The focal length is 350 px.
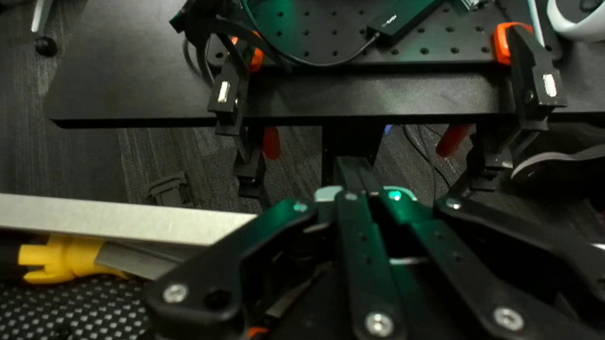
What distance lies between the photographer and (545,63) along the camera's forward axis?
0.339m

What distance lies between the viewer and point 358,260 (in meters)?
0.087

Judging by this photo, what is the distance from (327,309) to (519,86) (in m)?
0.370

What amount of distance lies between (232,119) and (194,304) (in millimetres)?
280

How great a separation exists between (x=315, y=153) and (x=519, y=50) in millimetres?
930

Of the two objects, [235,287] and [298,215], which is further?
[298,215]

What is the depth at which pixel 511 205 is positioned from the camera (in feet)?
3.841

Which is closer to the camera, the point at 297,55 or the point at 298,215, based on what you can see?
the point at 298,215

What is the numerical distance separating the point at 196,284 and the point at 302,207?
0.153ft

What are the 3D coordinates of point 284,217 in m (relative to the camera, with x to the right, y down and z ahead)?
(-0.006, 0.015, 0.114)

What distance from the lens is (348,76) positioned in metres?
0.405

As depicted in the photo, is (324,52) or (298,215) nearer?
(298,215)

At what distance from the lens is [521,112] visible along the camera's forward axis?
35.1 centimetres

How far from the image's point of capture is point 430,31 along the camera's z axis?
1.337 ft

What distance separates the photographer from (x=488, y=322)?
0.068m

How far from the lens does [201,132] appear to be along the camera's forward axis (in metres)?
1.345

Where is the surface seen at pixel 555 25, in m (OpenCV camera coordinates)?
(0.288, -0.168, 0.398)
